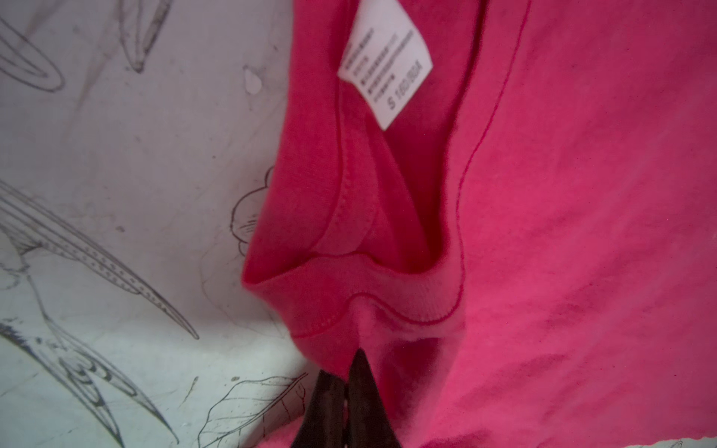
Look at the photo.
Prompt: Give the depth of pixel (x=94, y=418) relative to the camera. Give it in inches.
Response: 3.9 inches.

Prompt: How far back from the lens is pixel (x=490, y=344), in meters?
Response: 0.120 meters.

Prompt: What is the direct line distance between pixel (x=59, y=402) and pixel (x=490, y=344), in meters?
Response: 0.179 meters.

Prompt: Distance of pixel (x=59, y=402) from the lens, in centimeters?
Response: 9.5 centimeters.

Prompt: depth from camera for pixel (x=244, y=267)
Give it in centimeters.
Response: 8.9 centimeters.

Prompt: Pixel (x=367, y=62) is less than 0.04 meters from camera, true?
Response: No.

